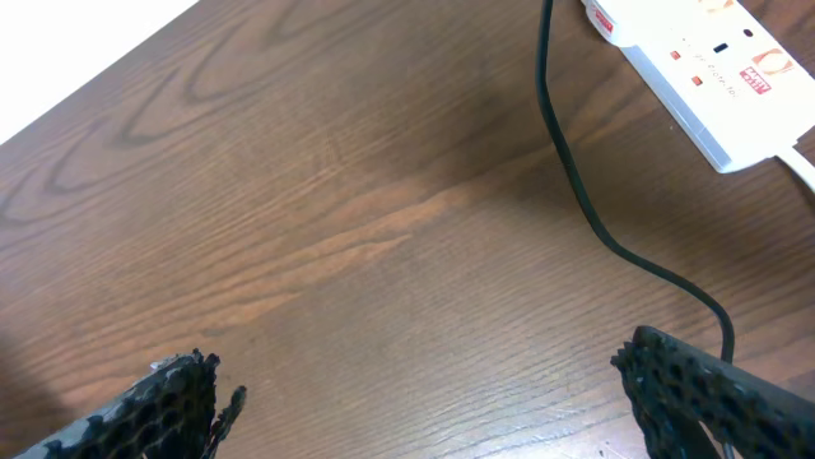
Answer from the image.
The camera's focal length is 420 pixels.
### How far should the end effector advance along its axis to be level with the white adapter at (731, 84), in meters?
0.191

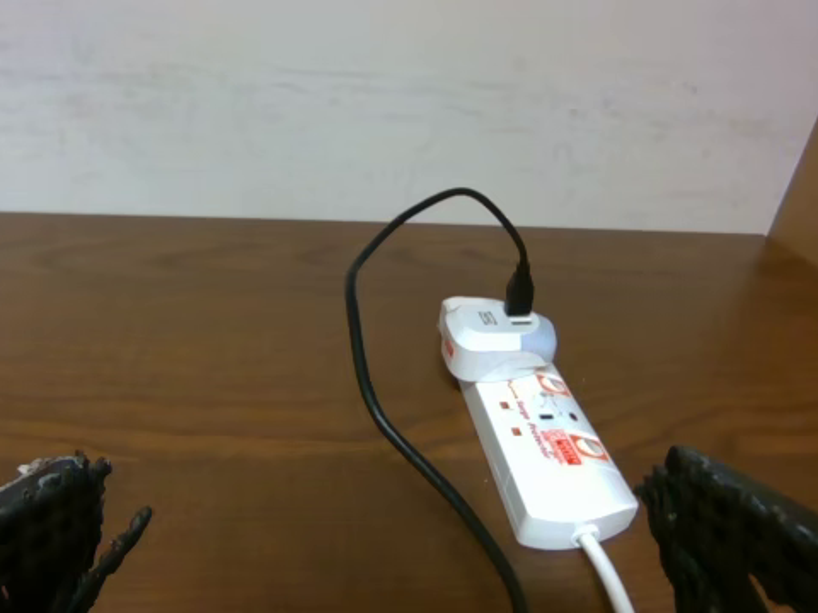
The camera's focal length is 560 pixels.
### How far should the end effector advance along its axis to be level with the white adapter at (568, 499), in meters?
0.139

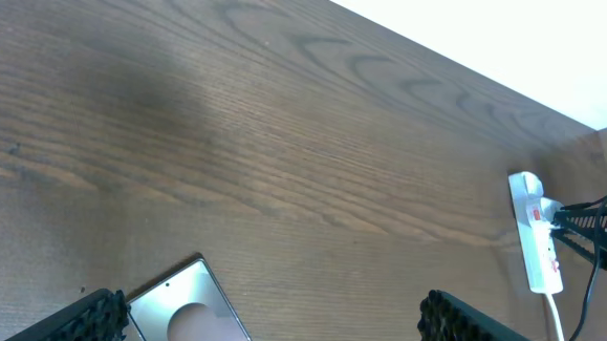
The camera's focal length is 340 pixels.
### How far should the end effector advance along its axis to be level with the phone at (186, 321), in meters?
0.151

